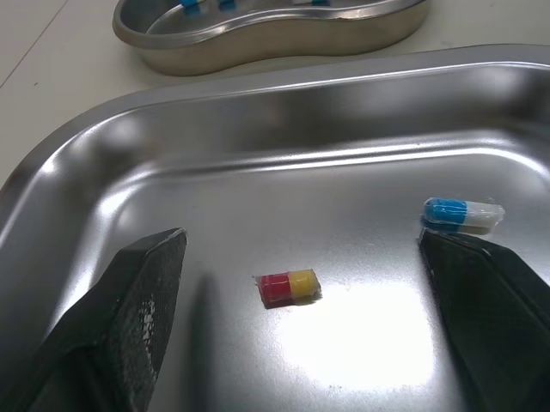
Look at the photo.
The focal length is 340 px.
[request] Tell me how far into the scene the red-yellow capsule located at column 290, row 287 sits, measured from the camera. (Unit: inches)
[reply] About 3.8 inches
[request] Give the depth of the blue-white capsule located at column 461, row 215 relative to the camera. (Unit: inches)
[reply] About 3.9 inches
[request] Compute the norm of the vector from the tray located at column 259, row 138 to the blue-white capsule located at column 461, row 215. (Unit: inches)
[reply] About 2.9 inches
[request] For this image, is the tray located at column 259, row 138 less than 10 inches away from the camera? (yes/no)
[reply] Yes
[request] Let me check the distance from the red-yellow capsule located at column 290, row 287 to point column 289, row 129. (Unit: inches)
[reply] About 2.3 inches
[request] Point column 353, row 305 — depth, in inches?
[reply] About 3.9 inches
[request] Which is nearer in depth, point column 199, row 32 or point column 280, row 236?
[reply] Point column 280, row 236
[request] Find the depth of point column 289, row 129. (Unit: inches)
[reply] About 5.0 inches
